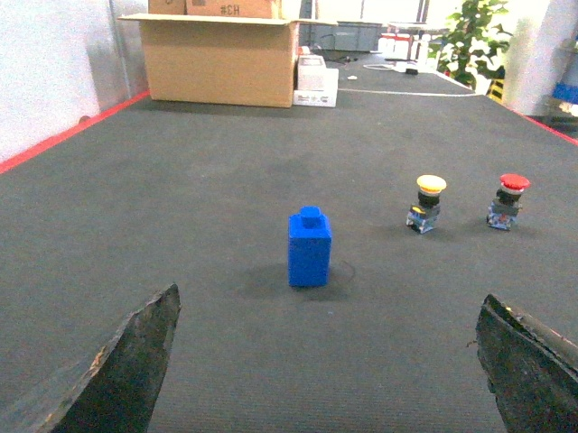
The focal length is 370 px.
**From where the camera is, is pixel (489, 255) the more distant one compared to pixel (113, 41)? Write 1 for yes and 0 for no.**
0

**Where along the depth axis is pixel (475, 159), counting from the camera, in centimetres? Round it. Digits only.**
84

**How much farther than pixel (487, 374) is pixel (216, 268) from the camera, in centimetres? Round it. Digits only.**
36

**How far does the camera sit from pixel (71, 40), in centimetres? Round it. Digits only.**
93

**how far away is pixel (97, 235) from the camera in this shot
Give it in centimetres. Round it. Digits only.**
51

